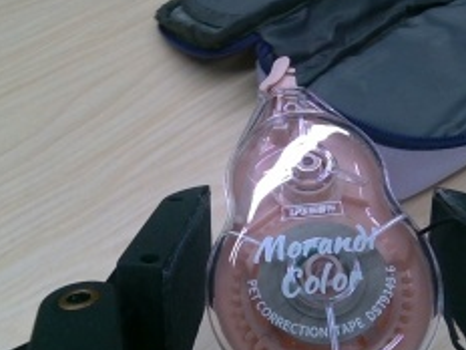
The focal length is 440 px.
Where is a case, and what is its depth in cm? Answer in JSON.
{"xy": [440, 45], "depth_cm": 26.3}
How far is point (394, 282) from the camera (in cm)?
8.2
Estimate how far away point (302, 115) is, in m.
0.101
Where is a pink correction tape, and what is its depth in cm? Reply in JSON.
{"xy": [324, 296], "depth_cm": 7.8}
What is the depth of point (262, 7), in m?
0.242
